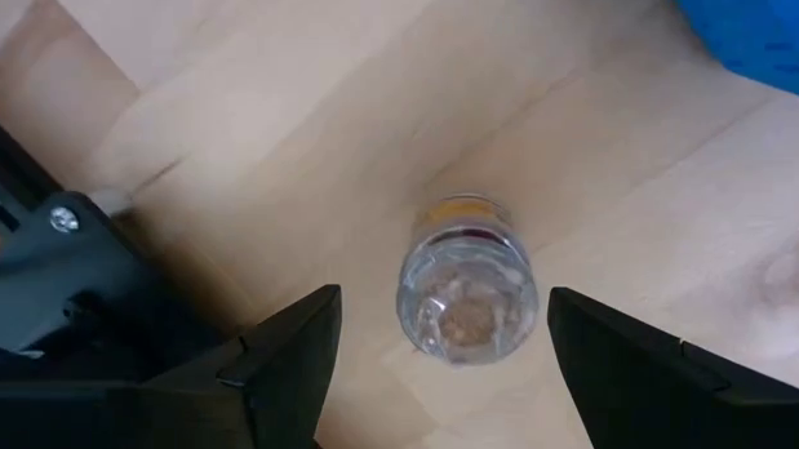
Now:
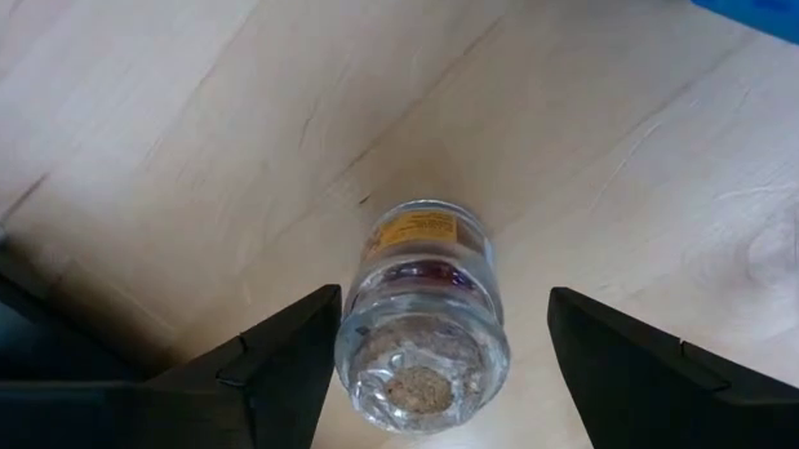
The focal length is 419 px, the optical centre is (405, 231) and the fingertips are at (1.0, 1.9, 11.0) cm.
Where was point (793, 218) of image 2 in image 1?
out of view
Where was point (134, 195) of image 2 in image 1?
[252, 183]
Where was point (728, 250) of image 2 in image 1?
[746, 273]
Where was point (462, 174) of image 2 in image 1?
[524, 193]
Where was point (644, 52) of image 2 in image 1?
[685, 104]
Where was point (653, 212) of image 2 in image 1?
[682, 236]
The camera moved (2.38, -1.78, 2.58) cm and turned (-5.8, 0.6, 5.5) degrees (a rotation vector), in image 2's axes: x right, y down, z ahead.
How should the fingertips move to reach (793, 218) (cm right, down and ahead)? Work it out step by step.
Same point in image 1: out of view, so can't triangulate
Depth ~ 12.2 cm
Right of the camera = (x - centre x) * depth / focal length = (793 - 405) * 12.2 / 419 = 11.3 cm
Down from the camera = (y - centre y) * depth / focal length = (218 - 231) * 12.2 / 419 = -0.4 cm
Offset = (right, down, depth) - fingertips = (11.3, -0.4, 12.2) - (1.0, 1.9, 11.0) = (10.3, -2.3, 1.2) cm
Would the fingertips close on that exact spot? no
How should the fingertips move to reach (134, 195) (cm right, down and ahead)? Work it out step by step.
Same point in image 1: (252, 183)
Lens distortion: small
Without the rotation = (252, 183) rotated by (5.8, -0.6, -5.5) degrees = (239, 155)
Parallax in x = 239 - 134 = 105 px
Pixels from centre = 239 - 405 = -166 px
Depth = (focal length * move right - pixels from centre * move ahead) / parallax = (419 * 2.38 - (-166) * 2.58) / 105 = (997.22 - (-428.28)) / 105 = 1425.5 / 105 = 13.6 cm
Right of the camera = (x - centre x) * depth / focal length = (134 - 405) * 13.6 / 419 = -8.8 cm
Down from the camera = (y - centre y) * depth / focal length = (195 - 231) * 13.6 / 419 = -1.2 cm
Offset = (right, down, depth) - fingertips = (-8.8, -1.2, 13.6) - (1.0, 1.9, 11.0) = (-9.8, -3.1, 2.6) cm
Would the fingertips close on that exact spot? no
